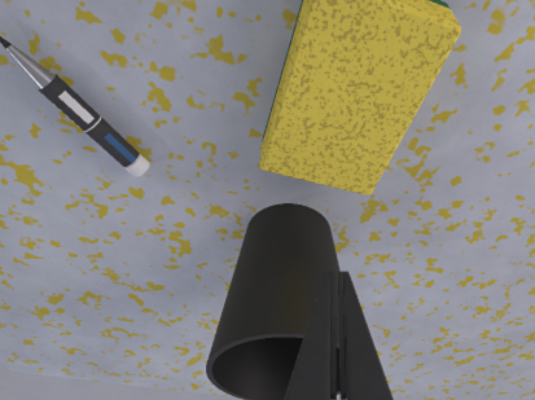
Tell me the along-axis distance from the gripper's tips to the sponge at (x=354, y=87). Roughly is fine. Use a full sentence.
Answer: Projected onto the approach axis, the distance from the fingertips to the sponge at (x=354, y=87) comes to 9 cm.
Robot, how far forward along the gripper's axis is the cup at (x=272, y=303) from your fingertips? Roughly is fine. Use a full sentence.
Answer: Projected onto the approach axis, the distance from the fingertips to the cup at (x=272, y=303) comes to 4 cm.
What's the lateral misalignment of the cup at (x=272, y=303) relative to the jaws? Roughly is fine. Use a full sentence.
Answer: The left/right displacement of the cup at (x=272, y=303) relative to the tool tip is 3 cm to the left.
